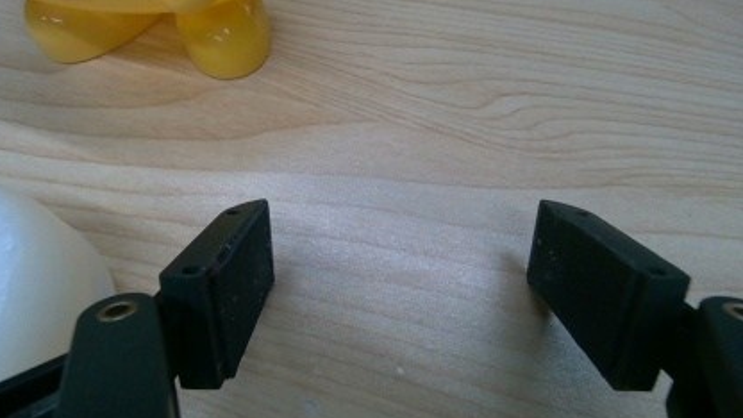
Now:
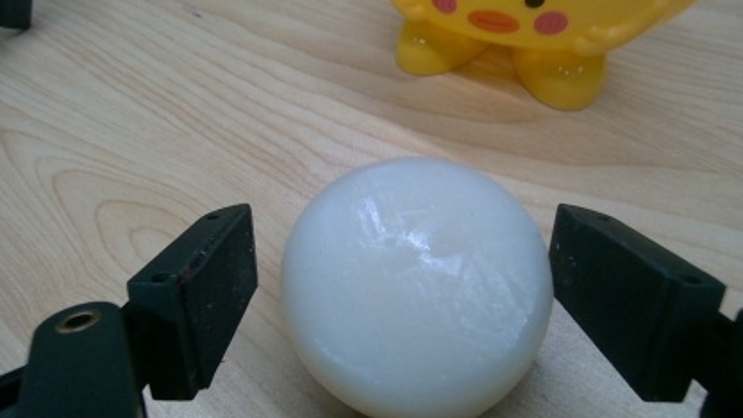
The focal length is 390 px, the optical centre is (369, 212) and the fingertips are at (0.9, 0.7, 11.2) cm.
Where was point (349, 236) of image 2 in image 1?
out of view
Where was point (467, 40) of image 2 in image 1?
[105, 14]
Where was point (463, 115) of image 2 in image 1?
[114, 103]
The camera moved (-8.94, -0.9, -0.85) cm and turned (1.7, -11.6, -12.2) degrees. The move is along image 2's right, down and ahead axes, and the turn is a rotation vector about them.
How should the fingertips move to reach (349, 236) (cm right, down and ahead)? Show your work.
In image 1: out of view, so can't triangulate
Estimated depth ≈ 9.3 cm
Right of the camera = (x − centre x) × depth ÷ focal length = (349 − 369) × 9.3 ÷ 390 = -0.5 cm
Down from the camera = (y − centre y) × depth ÷ focal length = (236 − 212) × 9.3 ÷ 390 = 0.6 cm
From the fingertips = (right, down, depth) − fingertips = (-0.5, 0.6, 9.3) − (0.9, 0.7, 11.2) = (-1.4, -0.1, -1.9) cm
If I closed now, would that point be between the fingertips? yes
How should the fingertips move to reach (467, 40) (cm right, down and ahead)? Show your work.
In image 1: (105, 14)
Lens distortion: small
With the camera's turn undone = (105, 14) rotated by (-1.7, 11.6, 12.2) degrees = (249, 8)
Shift in x = 249 − 467 = -218 px
Pixels from centre = 249 − 369 = -120 px
Depth = (focal length × move right − pixels from centre × move ahead) ÷ shift = (390 × (-8.94) − (-120) × (-0.85)) ÷ (-218) = (-3486.6 − 102) ÷ (-218) = -3588.6 ÷ (-218) = 16.5 cm
Right of the camera = (x − centre x) × depth ÷ focal length = (467 − 369) × 16.5 ÷ 390 = 4.1 cm
Down from the camera = (y − centre y) × depth ÷ focal length = (40 − 212) × 16.5 ÷ 390 = -7.3 cm
From the fingertips = (right, down, depth) − fingertips = (4.1, -7.3, 16.5) − (0.9, 0.7, 11.2) = (3.2, -8.0, 5.3) cm
If I closed now, would that point be between the fingertips? no
